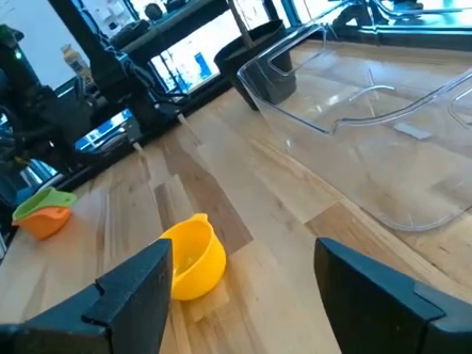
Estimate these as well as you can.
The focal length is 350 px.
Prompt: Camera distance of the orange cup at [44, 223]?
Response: 57.8 centimeters.

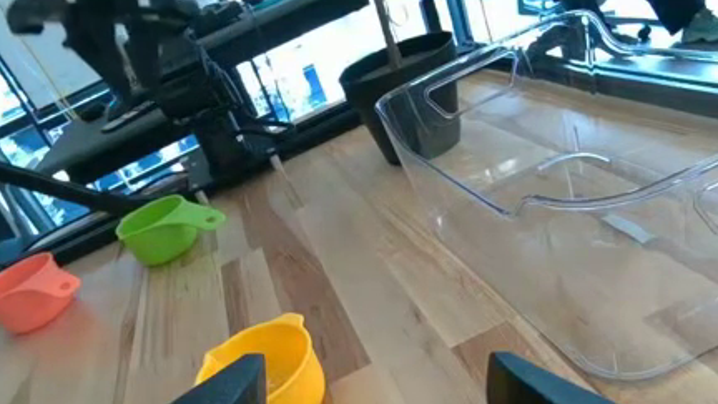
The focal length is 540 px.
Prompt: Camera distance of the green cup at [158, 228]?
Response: 55.0 centimeters.

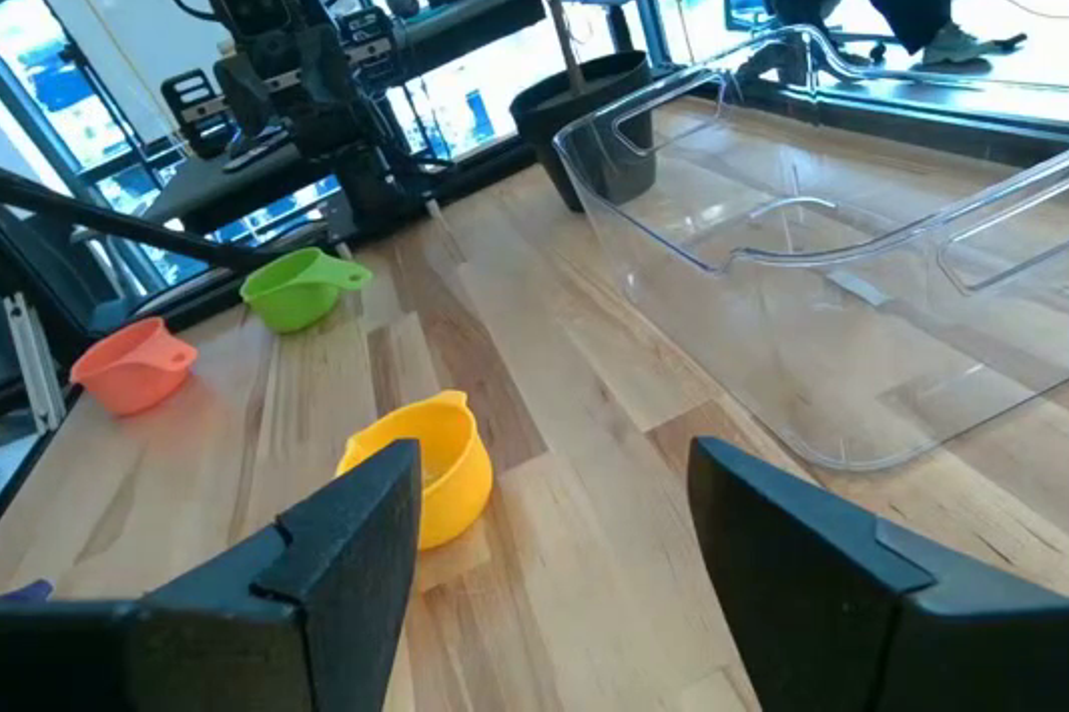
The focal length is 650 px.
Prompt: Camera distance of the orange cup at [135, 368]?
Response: 55.1 centimeters.

